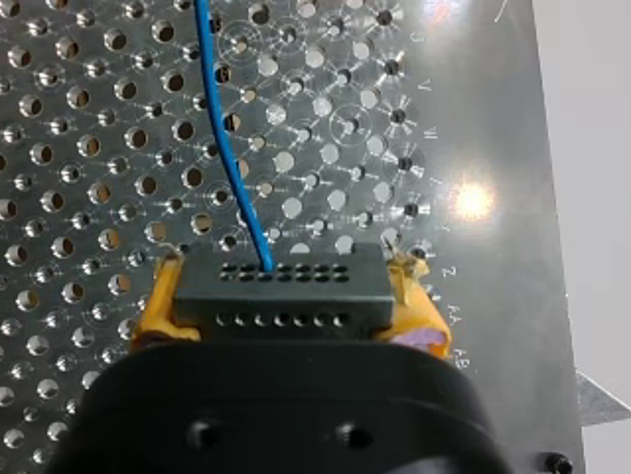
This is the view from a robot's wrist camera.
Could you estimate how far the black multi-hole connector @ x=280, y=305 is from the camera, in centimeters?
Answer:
The camera is 11.2 cm from the black multi-hole connector @ x=280, y=305.
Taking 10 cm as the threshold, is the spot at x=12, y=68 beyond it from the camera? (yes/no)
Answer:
yes
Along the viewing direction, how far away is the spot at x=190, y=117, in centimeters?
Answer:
I'd say 26.3 cm.
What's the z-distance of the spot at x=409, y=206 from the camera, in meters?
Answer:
Estimated at 0.275 m.
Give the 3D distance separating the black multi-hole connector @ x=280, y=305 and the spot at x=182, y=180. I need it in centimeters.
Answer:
Roughly 16.8 cm in a straight line.
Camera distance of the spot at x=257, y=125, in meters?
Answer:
I'd estimate 0.264 m.
